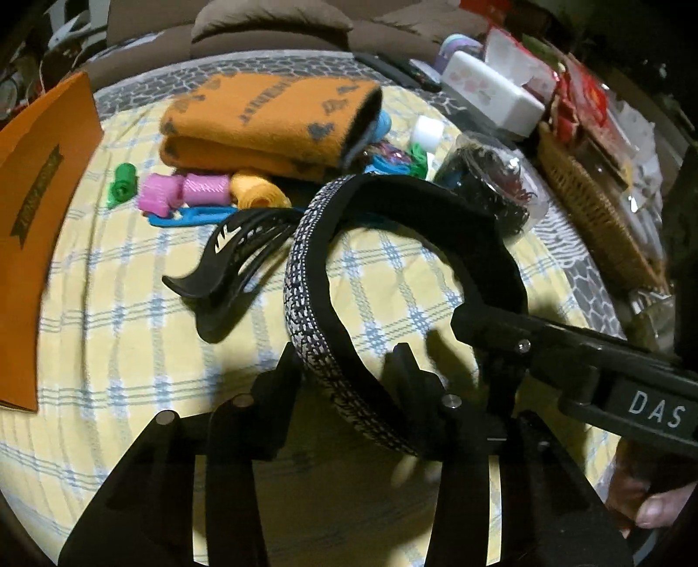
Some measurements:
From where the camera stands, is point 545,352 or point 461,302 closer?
Point 545,352 is nearer.
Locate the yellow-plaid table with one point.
131,332
